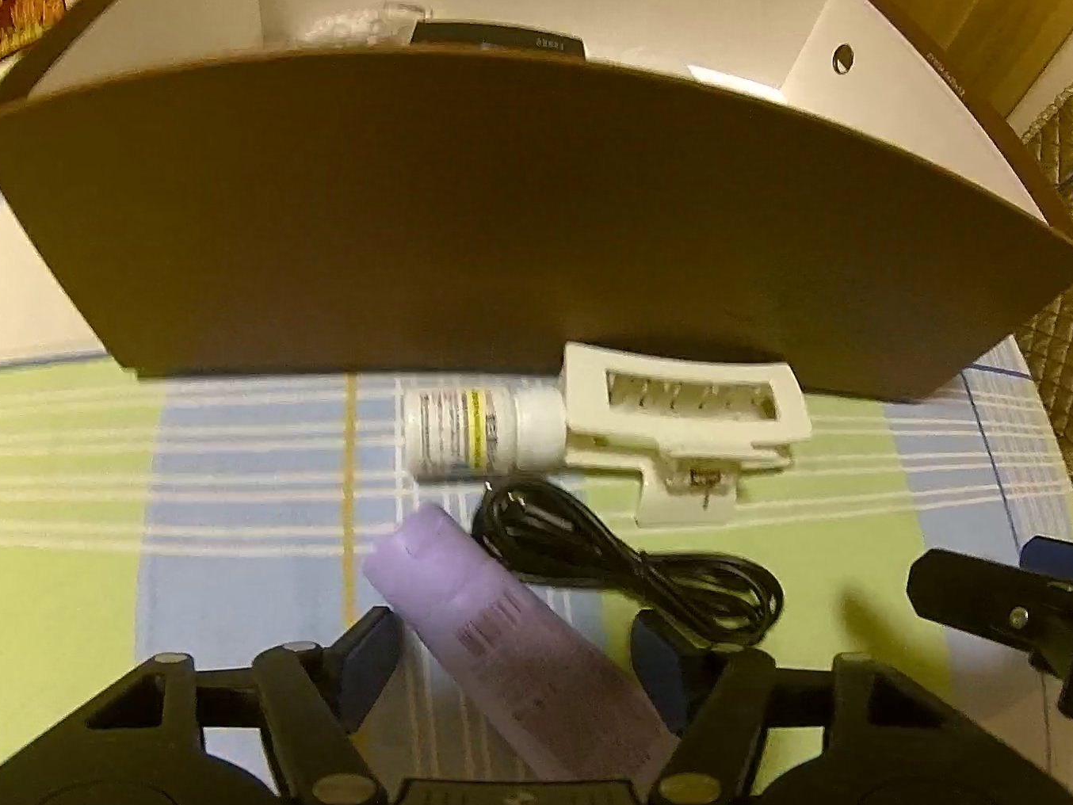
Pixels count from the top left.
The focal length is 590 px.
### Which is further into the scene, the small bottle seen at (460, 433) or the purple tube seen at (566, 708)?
the small bottle

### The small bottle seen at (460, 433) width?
about 25 millimetres

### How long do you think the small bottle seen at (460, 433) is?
about 47 millimetres

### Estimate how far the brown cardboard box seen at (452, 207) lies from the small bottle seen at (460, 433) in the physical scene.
about 64 millimetres

